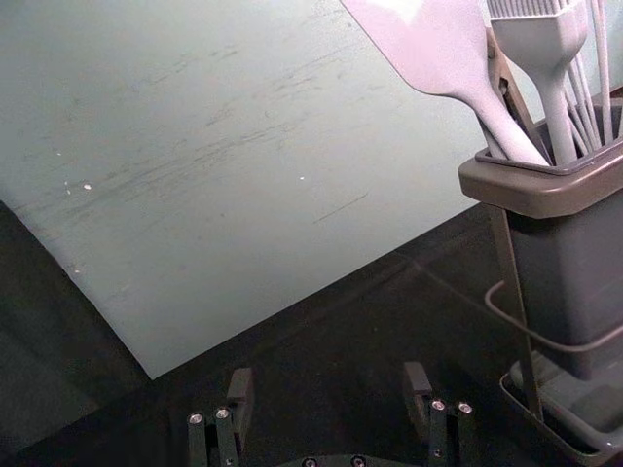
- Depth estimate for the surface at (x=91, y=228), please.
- 61.9cm.
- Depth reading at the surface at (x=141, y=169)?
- 61.6cm.
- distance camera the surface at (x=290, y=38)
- 62.8cm.
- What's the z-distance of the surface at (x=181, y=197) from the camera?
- 64.9cm.
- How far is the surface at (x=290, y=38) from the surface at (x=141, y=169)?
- 32.4cm.
